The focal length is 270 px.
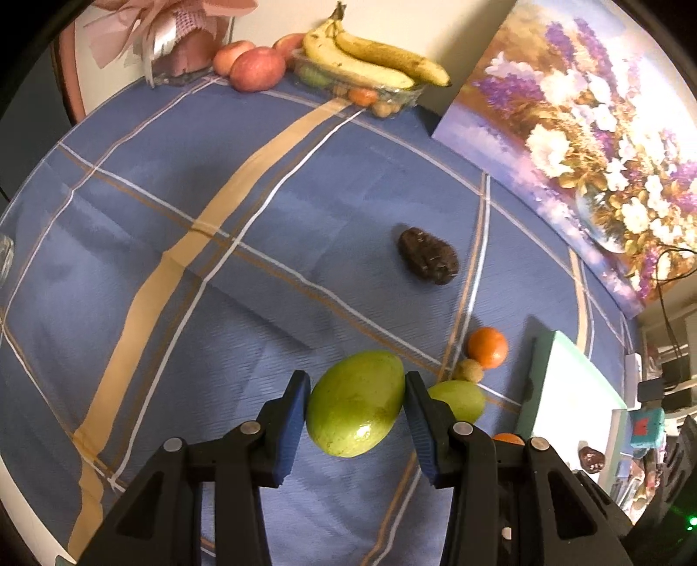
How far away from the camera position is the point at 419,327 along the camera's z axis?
0.205 meters

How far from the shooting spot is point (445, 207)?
0.842 ft

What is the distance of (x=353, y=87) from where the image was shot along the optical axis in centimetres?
26.9

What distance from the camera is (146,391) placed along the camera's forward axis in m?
0.135

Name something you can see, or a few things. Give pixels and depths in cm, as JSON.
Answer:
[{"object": "blue checked cloth", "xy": [174, 218], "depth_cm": 17.7}, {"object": "green mango", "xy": [354, 403], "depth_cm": 9.5}]

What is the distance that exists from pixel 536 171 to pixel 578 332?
0.764 ft

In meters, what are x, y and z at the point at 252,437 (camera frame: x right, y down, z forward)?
(-0.030, 0.039, 0.069)

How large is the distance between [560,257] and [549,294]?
97 millimetres

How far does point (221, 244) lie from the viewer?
0.597 feet

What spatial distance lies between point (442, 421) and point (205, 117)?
14.20 inches

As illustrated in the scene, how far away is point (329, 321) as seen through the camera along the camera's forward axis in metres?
0.187

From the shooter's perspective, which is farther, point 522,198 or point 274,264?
point 522,198

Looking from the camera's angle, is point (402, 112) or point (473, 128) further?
point (402, 112)

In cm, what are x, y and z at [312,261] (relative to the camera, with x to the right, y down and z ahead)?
(-3.0, -3.4, 19.8)

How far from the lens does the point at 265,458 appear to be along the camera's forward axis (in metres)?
0.066

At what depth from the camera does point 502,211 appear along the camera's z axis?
0.294 meters

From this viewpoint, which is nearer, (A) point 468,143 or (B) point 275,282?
(B) point 275,282

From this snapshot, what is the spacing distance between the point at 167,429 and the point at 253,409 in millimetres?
64
